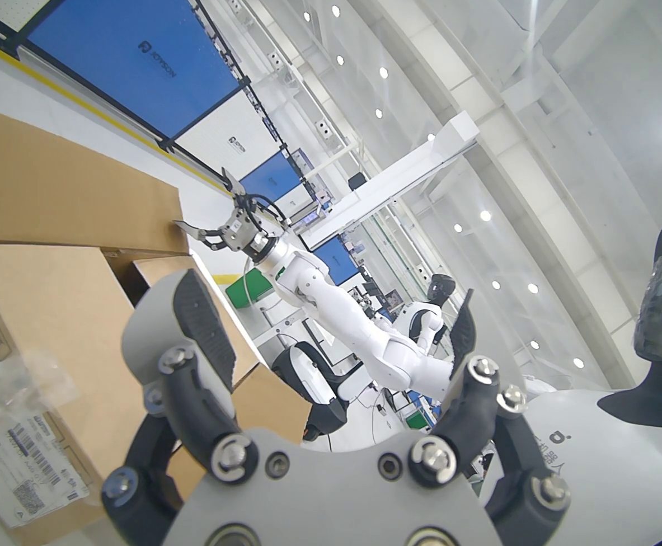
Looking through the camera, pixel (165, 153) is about 274 centimetres away.
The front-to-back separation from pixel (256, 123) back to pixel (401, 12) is 83 centimetres.
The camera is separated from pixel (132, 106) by 220 centimetres.
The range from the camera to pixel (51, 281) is 23 centimetres.
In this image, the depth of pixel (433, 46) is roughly 394 centimetres.
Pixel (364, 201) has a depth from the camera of 541 centimetres.
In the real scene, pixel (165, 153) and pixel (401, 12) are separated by 415 centimetres, point to point.
